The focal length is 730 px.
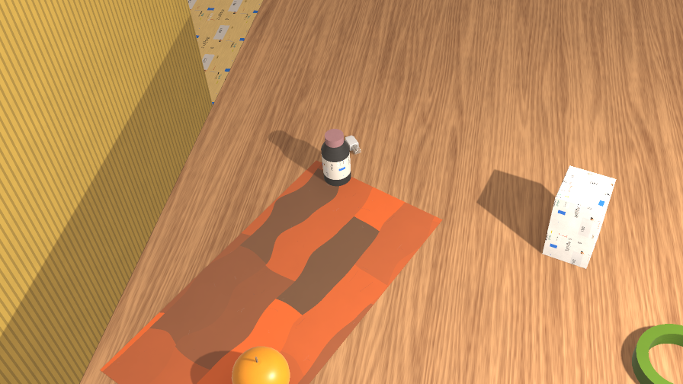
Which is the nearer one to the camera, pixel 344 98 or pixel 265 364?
pixel 265 364

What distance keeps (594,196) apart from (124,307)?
67.7 centimetres

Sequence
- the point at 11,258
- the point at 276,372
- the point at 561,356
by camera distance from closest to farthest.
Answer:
the point at 276,372, the point at 561,356, the point at 11,258

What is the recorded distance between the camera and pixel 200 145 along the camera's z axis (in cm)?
127.8

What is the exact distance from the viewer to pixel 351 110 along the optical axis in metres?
1.322

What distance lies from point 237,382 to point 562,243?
0.492 metres

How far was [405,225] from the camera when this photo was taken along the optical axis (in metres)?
1.124

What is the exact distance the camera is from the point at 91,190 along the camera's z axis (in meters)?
1.494

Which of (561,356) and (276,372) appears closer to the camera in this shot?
(276,372)

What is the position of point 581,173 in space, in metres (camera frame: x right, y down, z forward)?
(0.334, -0.026, 1.009)

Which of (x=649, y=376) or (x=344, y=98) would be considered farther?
(x=344, y=98)

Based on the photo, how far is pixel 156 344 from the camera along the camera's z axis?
3.283 ft

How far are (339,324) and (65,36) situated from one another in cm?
77.2

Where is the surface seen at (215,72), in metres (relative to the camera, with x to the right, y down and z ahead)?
(-0.493, -0.467, 2.840)

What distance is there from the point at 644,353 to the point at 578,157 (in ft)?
1.266

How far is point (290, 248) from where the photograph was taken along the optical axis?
3.623ft

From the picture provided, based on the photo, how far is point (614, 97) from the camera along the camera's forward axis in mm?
1304

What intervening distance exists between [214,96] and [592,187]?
1.963m

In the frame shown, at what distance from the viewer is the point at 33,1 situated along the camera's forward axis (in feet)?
4.061

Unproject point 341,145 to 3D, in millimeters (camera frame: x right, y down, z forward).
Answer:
(-1, -72, 1141)

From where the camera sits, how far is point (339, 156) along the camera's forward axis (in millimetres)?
1144

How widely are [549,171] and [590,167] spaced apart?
6.8cm

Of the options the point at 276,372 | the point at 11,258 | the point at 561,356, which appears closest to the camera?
the point at 276,372
